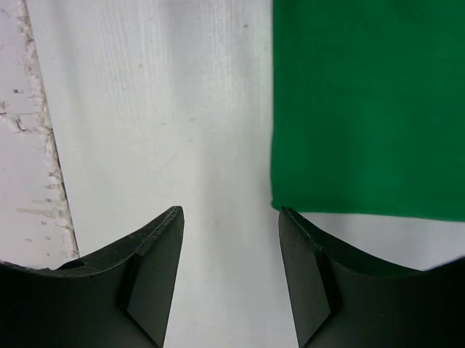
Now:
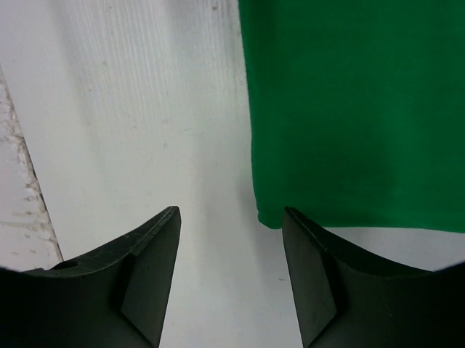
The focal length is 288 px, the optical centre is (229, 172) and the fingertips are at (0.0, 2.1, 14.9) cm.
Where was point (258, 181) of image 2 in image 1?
[276, 174]
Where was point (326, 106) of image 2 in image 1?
[340, 111]
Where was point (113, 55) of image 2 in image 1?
[150, 59]
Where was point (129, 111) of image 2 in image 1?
[159, 109]
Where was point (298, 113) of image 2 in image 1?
[316, 115]
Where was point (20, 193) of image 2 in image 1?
[43, 181]
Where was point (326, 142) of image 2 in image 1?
[339, 142]
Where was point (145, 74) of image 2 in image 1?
[178, 77]
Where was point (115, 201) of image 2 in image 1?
[136, 191]
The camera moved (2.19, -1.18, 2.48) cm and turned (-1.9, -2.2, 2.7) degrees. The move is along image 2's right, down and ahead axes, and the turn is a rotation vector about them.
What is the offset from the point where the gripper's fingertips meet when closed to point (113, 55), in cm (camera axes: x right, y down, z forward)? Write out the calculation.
In image 1: (150, 59)
Lens distortion: small
With the camera's turn undone = (150, 59) rotated by (1.9, 2.2, -2.7) degrees = (155, 53)
Shift in x = 155 - 113 = 42 px
Pixels from centre = 155 - 229 = -74 px
Depth = (focal length * move right - pixels from centre * move ahead) / shift = (288 * 2.19 - (-74) * 2.48) / 42 = (630.72 - (-183.52)) / 42 = 814.24 / 42 = 19.4 cm
Right of the camera = (x - centre x) * depth / focal length = (113 - 229) * 19.4 / 288 = -7.8 cm
Down from the camera = (y - centre y) * depth / focal length = (55 - 172) * 19.4 / 288 = -7.9 cm
Offset = (right, down, depth) - fingertips = (-7.8, -7.9, 19.4) - (0.0, 2.1, 14.9) = (-7.8, -10.0, 4.5) cm
Between the fingers? no
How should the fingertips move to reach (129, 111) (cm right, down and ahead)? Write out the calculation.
In image 1: (159, 109)
Lens distortion: small
With the camera's turn undone = (159, 109) rotated by (1.9, 2.2, -2.7) degrees = (167, 103)
Shift in x = 167 - 129 = 38 px
Pixels from centre = 167 - 229 = -62 px
Depth = (focal length * move right - pixels from centre * move ahead) / shift = (288 * 2.19 - (-62) * 2.48) / 38 = (630.72 - (-153.76)) / 38 = 784.48 / 38 = 20.6 cm
Right of the camera: about -7.3 cm
Down from the camera: about -4.5 cm
Offset = (right, down, depth) - fingertips = (-7.3, -4.5, 20.6) - (0.0, 2.1, 14.9) = (-7.3, -6.6, 5.7) cm
Between the fingers? no
